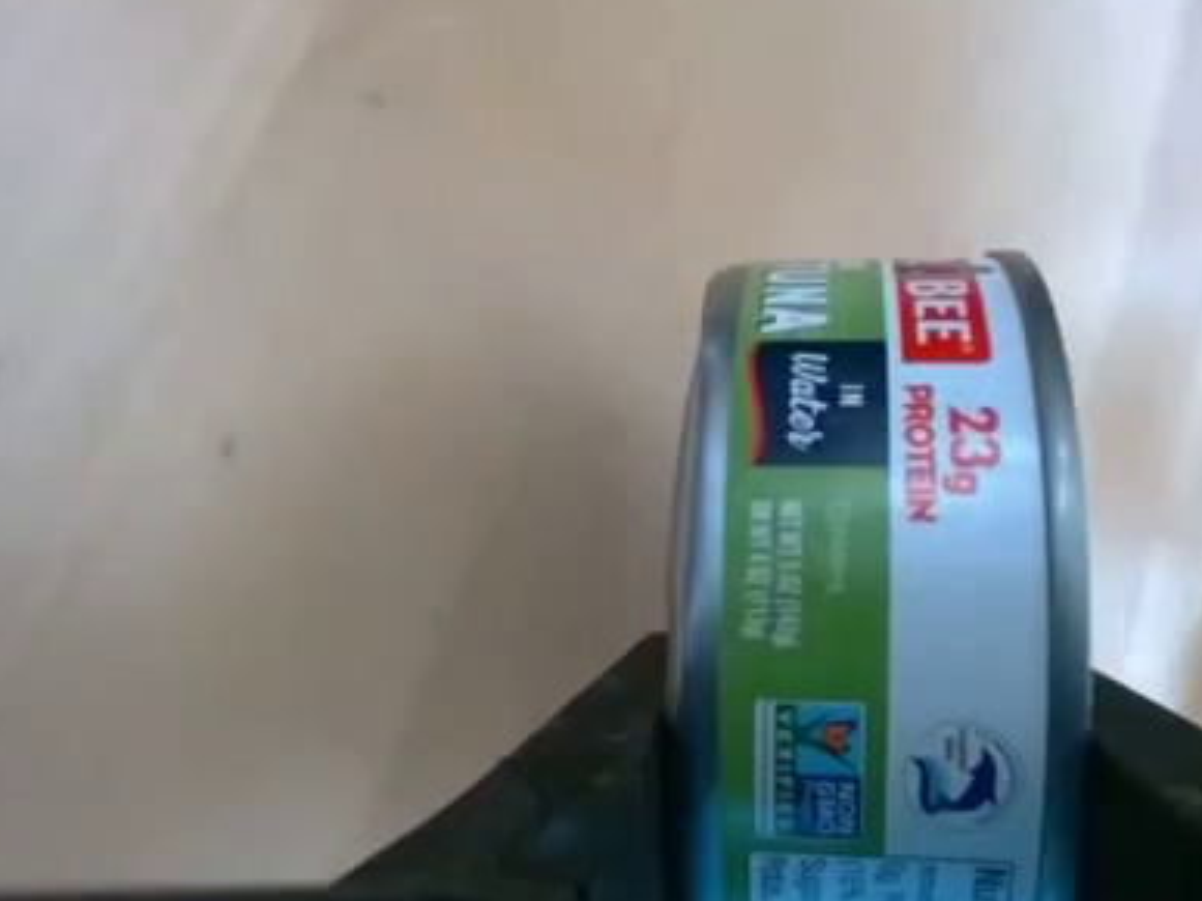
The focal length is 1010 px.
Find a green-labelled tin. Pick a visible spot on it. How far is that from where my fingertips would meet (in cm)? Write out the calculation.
Where the fingertips would meet: at (820, 688), depth ≈ 10.9 cm
Green-labelled tin: at (883, 632), depth ≈ 7.9 cm
Ahead = object depth - fingertip depth = 7.9 - 10.9 = -3.0 cm
Right of the fingertips ≈ 0.2 cm
Down from the fingertips ≈ -0.9 cm
Total distance = sqrt(ahead^2 + right^2 + down^2) = sqrt((-3.0)^2 + 0.2^2 + (-0.9)^2) = 3.1 cm
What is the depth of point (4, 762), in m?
0.10
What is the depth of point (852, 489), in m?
0.08
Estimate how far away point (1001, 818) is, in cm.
7.9
